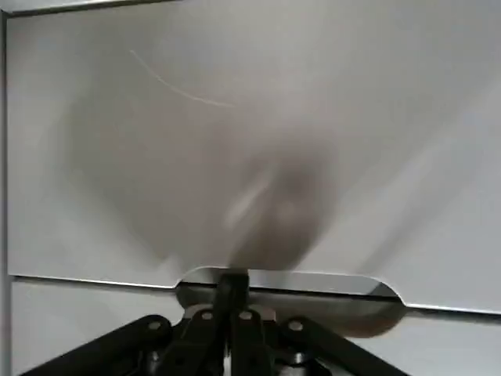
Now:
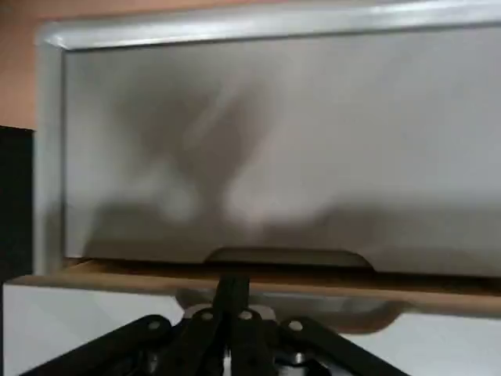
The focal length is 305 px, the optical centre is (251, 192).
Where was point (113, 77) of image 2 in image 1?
[65, 46]
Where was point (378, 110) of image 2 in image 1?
[413, 83]
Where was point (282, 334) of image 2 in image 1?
on the gripper
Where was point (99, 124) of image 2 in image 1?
[49, 107]
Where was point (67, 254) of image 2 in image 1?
[10, 272]
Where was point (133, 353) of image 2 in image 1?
on the gripper
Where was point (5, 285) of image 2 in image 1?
out of view
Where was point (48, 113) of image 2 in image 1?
out of view
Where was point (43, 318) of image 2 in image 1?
out of view
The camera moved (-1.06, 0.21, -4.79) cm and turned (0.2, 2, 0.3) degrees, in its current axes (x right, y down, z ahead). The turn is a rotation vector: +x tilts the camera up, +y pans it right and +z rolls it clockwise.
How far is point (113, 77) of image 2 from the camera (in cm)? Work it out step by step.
In image 1: (65, 46)
Lens distortion: small
Without the rotation = (65, 46) rotated by (-0.2, -2, -0.3) degrees = (50, 45)
Parallax in x = 50 − 113 = -63 px
Pixels from centre = 50 − 251 = -201 px
Depth = (focal length × move right − pixels from centre × move ahead) / parallax = (305 × (-1.06) − (-201) × (-4.79)) / (-63) = (-323.3 − 962.79) / (-63) = -1286.09 / (-63) = 20.4 cm
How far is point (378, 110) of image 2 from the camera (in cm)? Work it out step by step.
In image 1: (413, 83)
Lens distortion: small
Without the rotation = (413, 83) rotated by (-0.2, -2, -0.3) degrees = (399, 85)
Parallax in y = 85 − 110 = -25 px
Pixels from centre = 85 − 192 = -107 px
Depth = (focal length × move down − pixels from centre × move ahead) / parallax = (305 × 0.21 − (-107) × (-4.79)) / (-25) = (64.05 − 512.53) / (-25) = -448.48 / (-25) = 17.9 cm
